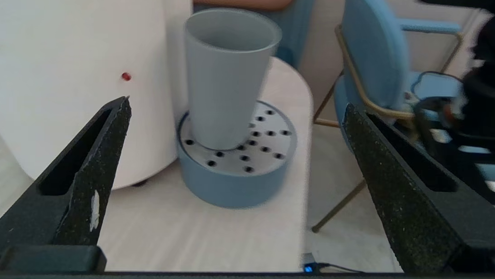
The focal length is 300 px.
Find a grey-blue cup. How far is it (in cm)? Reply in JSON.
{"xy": [233, 37], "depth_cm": 27.8}
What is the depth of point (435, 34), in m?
1.241
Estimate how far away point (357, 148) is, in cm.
11.3
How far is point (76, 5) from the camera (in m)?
0.188
